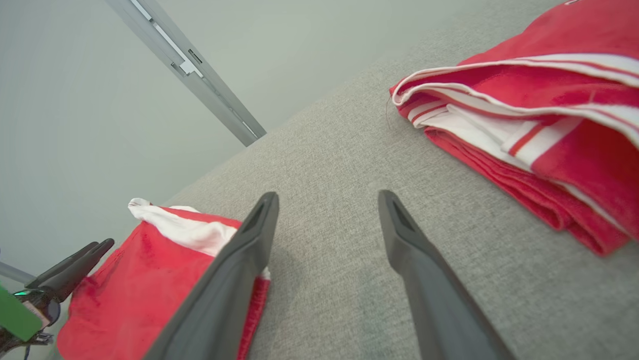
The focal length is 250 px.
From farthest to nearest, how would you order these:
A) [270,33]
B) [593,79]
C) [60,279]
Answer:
[270,33]
[60,279]
[593,79]

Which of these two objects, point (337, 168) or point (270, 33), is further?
point (270, 33)

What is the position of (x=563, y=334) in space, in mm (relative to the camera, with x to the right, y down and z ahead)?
(91, 58, 89)

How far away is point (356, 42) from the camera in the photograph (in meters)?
0.550

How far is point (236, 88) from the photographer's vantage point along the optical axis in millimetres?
583

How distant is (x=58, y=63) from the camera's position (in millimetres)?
478

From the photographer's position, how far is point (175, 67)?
0.529 metres

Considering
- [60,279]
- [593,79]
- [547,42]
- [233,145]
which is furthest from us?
[233,145]

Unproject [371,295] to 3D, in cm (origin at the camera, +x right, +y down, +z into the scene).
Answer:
(2.7, 6.0, 13.2)

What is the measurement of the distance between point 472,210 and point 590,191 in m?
0.048

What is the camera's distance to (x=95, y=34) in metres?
0.464

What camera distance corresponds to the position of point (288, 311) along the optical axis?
149 millimetres

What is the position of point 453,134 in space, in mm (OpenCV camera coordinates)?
(83, -28, 155)

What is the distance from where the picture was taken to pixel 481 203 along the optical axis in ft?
0.439

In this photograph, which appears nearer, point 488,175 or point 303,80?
point 488,175

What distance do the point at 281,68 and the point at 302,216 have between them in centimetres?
47.4

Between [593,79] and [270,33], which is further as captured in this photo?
[270,33]

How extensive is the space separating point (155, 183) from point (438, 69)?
2.457ft

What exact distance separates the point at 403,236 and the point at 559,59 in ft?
0.465

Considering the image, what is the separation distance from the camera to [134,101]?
55.4 centimetres

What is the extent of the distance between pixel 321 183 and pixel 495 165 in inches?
4.71

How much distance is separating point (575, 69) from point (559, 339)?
0.415 ft

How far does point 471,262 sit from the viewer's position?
119mm
